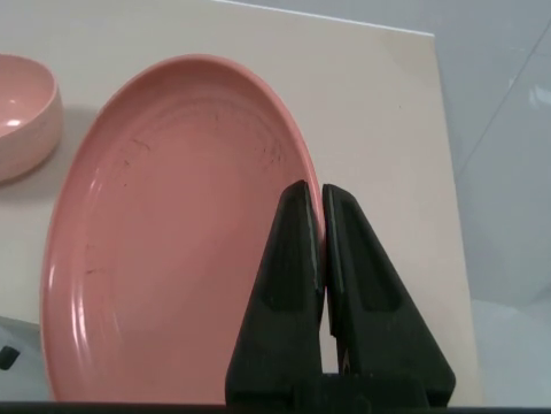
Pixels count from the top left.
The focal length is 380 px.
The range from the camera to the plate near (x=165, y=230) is 185 mm.
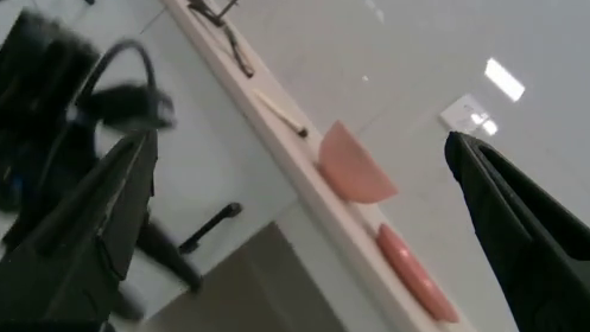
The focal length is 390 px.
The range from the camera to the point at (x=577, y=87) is 936 mm.
